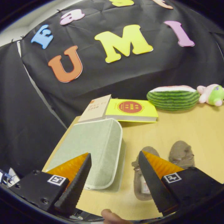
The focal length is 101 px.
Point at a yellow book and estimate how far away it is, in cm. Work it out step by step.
Location: (132, 110)
Opposite edges: (106, 109), (156, 112)
Size in pixels = sqrt((156 - 106)^2 + (112 - 109)^2) = 50 px
True size: about 26.1 cm
Distance from the camera = focal length * true size / size in pixels = 101 * 26.1 / 50 = 52.7 cm
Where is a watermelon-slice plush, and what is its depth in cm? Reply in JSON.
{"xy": [173, 98], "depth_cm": 42.2}
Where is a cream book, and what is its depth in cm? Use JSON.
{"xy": [96, 109], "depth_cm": 57.9}
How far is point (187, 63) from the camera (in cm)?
49.0
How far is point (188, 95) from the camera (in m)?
0.382
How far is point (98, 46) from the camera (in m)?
0.558
